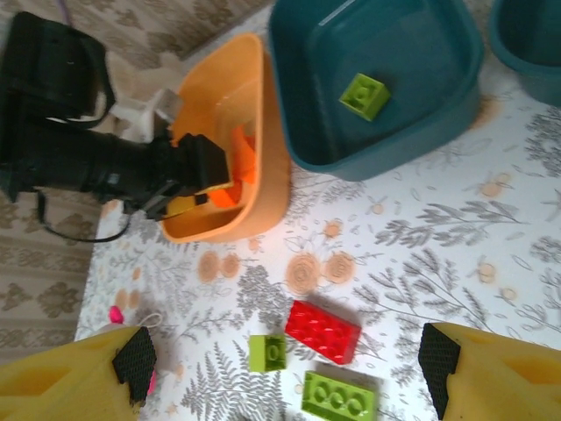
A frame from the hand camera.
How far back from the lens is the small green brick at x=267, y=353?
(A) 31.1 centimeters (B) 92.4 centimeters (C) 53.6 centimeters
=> (A)
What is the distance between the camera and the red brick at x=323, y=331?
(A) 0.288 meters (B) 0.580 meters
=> (A)
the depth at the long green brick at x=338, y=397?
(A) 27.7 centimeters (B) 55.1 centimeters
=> (A)
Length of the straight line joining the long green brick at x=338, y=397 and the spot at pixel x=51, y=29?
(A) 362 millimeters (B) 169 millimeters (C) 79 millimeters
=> (A)
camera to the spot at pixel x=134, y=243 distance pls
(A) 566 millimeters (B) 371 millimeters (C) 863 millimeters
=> (A)
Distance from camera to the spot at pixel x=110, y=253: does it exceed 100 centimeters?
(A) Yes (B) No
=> (B)
